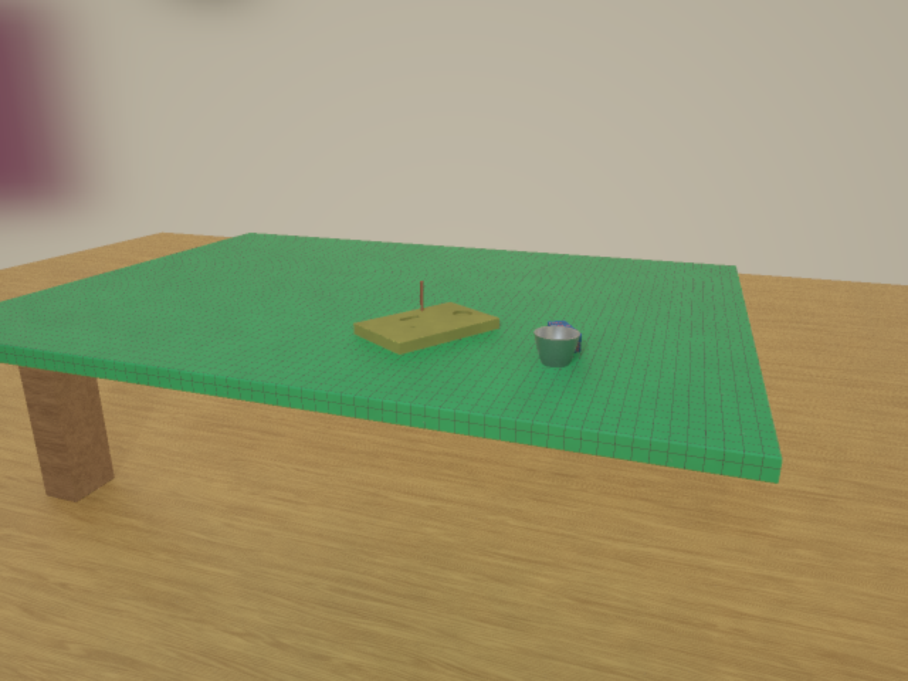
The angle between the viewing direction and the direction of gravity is 71 degrees.
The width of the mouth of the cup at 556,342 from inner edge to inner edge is 5 centimeters.
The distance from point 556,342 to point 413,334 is 21 centimeters.
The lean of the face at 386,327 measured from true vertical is 90 degrees.
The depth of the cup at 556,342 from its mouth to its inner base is 4 centimeters.
